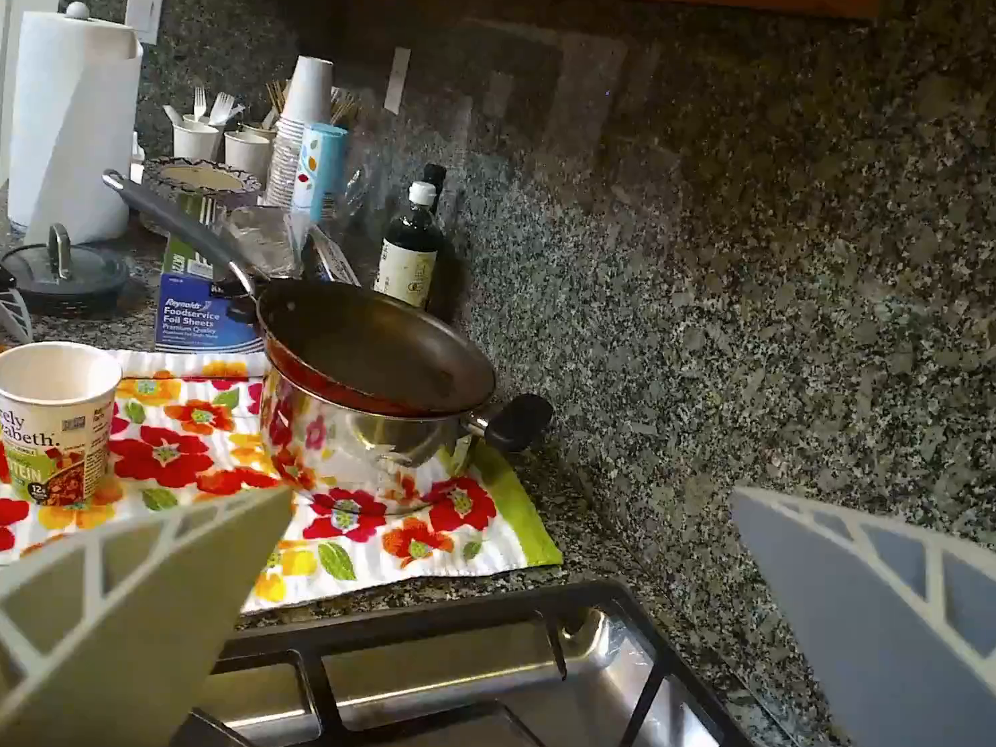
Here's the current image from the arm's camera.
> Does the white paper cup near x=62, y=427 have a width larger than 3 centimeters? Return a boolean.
true
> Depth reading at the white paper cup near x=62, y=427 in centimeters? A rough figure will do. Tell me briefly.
I'd estimate 41 centimeters.
